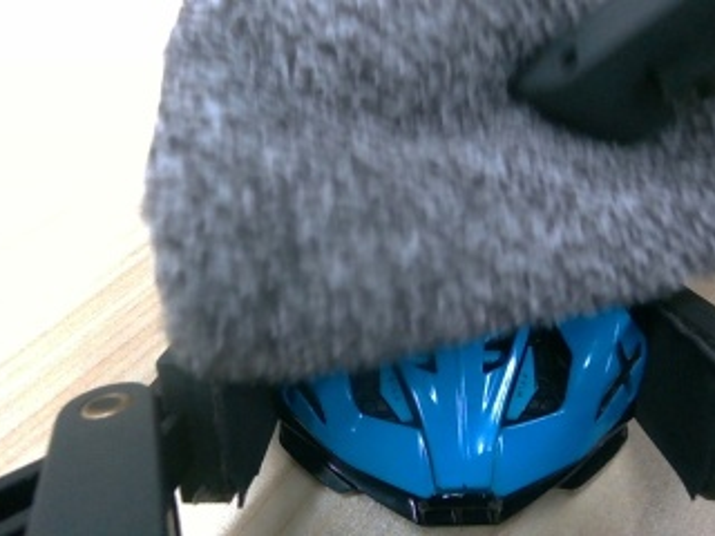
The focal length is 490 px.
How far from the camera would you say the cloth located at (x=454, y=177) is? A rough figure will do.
Around 7cm.
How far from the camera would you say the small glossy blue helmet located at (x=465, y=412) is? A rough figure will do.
Around 7cm.
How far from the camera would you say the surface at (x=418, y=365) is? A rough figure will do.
Around 8cm.
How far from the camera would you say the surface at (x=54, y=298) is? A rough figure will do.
Around 12cm.
